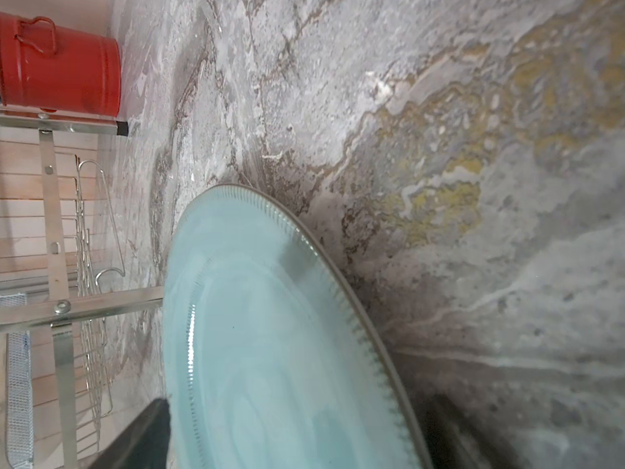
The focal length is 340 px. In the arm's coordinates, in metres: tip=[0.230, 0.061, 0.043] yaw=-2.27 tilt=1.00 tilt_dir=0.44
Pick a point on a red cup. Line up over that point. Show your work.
Red cup: pixel (58, 70)
Going straight down, the gripper lands at: (373, 376)
Gap right in the image: about -0.402 m
Gap up in the image: about 0.182 m
Image right, in the arm's axes = (cos(yaw), sin(yaw)) = (cos(-2.27), sin(-2.27)) = (-0.644, -0.765)
Image up, in the arm's axes = (-sin(yaw), cos(yaw)) = (0.765, -0.644)
Move = gap right * image right + gap up * image up = -0.402 * (-0.644, -0.765) + 0.182 * (0.765, -0.644) = (0.398, 0.190) m
Target = tip + move = (0.230, 0.061) + (0.398, 0.190) = (0.628, 0.251) m
Distance to move = sqrt(0.398^2 + 0.190^2) = 0.441 m
Lined up to begin with (within 0.02 m)? 0.441 >= 0.02, so no
